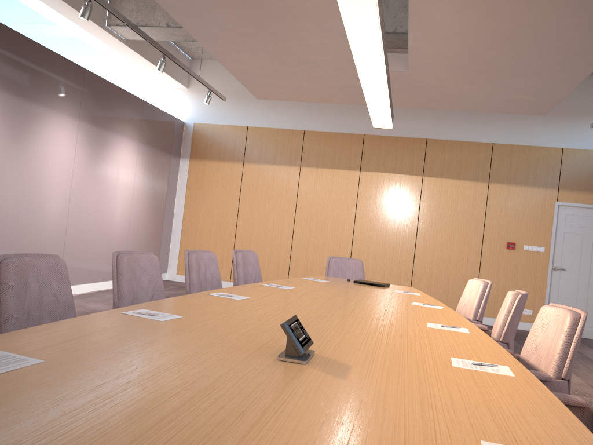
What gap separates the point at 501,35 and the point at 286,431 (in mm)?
4279

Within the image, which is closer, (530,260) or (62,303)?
(62,303)

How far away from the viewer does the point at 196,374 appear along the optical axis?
1.56 m

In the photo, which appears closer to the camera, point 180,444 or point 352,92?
point 180,444

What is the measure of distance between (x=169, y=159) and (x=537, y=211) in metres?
6.43

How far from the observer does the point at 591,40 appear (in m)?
4.35

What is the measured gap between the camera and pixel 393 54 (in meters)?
5.72

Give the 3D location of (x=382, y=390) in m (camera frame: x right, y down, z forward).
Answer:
(0.27, 0.53, 1.61)

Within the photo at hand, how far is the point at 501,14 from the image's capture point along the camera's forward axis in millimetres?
4064

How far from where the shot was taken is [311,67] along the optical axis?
5903mm

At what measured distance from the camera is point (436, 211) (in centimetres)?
879

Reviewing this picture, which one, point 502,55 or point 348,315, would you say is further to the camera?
point 502,55

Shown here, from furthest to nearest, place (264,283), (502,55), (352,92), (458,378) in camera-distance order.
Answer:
(352,92) → (502,55) → (264,283) → (458,378)

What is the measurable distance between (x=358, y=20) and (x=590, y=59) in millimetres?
3113

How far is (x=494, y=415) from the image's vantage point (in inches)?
58.3

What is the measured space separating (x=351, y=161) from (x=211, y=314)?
687cm

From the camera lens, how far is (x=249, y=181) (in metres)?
9.52

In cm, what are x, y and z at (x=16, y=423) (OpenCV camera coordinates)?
(-59, 42, 108)

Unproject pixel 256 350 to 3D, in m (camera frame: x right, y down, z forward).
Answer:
(-0.15, 0.48, 1.95)

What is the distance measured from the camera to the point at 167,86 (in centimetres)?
971

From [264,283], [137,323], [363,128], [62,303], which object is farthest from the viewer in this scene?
[363,128]

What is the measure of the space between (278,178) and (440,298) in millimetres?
3538

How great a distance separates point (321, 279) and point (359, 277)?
1134 mm
